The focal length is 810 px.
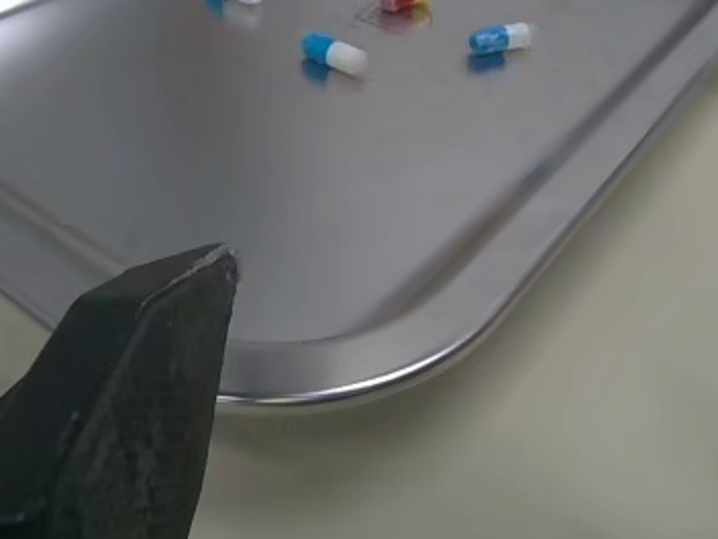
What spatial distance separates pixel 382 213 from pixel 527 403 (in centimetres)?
5.8

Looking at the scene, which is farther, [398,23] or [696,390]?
[398,23]

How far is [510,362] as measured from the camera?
15.7 cm

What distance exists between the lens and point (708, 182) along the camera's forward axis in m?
0.200

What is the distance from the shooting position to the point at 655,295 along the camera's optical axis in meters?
0.171

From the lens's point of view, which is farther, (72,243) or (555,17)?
(555,17)

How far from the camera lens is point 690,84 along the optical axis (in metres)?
0.185

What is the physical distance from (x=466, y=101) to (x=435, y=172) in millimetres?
35

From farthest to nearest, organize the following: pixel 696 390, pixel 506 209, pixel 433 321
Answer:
1. pixel 506 209
2. pixel 696 390
3. pixel 433 321

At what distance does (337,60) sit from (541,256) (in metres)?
0.108

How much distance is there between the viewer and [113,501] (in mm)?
70

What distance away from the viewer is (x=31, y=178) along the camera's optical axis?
0.191 m

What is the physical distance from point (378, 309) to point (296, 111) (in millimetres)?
74

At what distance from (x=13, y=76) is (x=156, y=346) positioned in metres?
0.170

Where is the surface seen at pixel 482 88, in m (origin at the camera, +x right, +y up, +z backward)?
(0.036, 0.052, -0.225)

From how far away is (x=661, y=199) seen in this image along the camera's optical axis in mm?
195

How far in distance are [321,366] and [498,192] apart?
85 mm

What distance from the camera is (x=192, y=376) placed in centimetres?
8.9

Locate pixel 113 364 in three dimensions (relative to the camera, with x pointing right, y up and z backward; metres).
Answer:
(-0.020, -0.008, -0.071)

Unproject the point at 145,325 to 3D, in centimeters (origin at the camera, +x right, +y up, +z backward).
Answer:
(-1.9, -0.5, -7.7)

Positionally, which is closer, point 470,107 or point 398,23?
point 470,107

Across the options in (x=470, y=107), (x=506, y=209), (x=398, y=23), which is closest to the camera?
(x=506, y=209)

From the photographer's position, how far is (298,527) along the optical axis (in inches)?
5.24
